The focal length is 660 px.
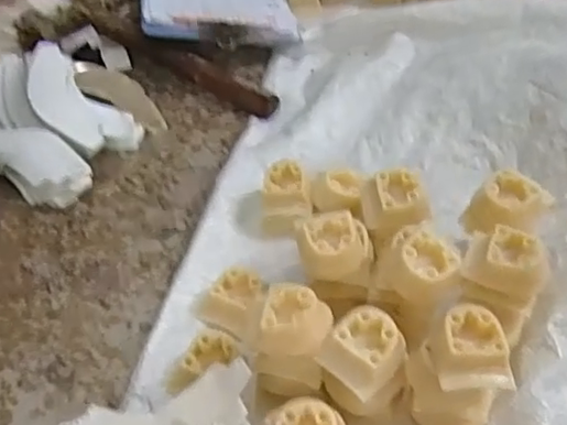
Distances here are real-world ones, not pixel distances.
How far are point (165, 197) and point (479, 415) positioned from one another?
11.13 inches

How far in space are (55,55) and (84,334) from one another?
269 millimetres

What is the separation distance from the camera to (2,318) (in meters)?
0.447

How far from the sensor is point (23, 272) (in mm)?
472

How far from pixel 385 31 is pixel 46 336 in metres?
0.387

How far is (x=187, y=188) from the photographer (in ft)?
1.715

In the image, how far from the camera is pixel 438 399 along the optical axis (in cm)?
34.6

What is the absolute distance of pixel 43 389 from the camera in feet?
1.350

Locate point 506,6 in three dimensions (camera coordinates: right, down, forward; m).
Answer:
(0.196, -0.181, 0.558)

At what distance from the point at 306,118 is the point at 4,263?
253 millimetres

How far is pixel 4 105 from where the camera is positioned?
0.573m

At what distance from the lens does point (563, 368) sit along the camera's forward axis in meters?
0.391

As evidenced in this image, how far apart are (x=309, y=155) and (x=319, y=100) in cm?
6.0

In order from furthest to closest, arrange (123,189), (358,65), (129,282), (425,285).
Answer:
(358,65) → (123,189) → (129,282) → (425,285)

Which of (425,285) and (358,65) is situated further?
(358,65)

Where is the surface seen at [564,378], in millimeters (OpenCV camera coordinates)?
(167, 98, 388)

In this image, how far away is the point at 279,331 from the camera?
0.357 metres

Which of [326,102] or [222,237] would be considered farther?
[326,102]

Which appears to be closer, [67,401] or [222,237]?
[67,401]

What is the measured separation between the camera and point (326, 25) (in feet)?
2.085

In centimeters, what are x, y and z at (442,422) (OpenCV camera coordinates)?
(8.4, 11.0, 35.0)

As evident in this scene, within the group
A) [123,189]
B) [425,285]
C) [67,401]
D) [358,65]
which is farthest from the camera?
[358,65]
